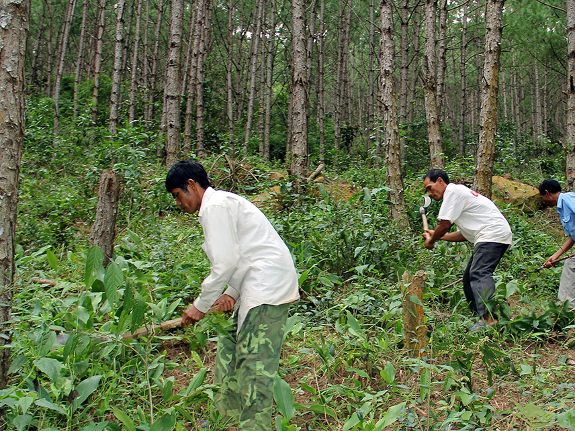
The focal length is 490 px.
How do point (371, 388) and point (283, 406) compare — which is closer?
point (283, 406)

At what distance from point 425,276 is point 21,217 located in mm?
4832

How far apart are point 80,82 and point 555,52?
1562cm

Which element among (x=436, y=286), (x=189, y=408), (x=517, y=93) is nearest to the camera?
(x=189, y=408)

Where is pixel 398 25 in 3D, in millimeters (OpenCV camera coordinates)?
(4934, -8417, 21446)

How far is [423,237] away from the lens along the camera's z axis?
543 centimetres

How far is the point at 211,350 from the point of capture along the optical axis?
3.80 meters

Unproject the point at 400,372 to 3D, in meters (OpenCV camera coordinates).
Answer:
(0.77, 1.07, 3.29)

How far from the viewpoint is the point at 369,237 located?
16.4ft

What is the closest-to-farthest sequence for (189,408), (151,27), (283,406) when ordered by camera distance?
(283,406)
(189,408)
(151,27)

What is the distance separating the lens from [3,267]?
2.58 metres

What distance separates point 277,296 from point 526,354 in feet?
7.06

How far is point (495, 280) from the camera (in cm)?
470

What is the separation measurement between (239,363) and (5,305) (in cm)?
126

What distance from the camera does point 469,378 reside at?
9.51ft

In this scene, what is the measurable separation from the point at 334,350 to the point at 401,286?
65 cm

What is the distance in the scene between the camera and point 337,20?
66.4ft

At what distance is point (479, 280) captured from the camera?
411 cm

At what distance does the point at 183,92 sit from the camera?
17.8 meters

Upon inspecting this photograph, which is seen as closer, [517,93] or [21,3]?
[21,3]

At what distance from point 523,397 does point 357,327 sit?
1.10 meters

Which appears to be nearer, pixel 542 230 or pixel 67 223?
pixel 67 223

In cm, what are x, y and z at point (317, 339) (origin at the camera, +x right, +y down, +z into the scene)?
(23, 97, 381)
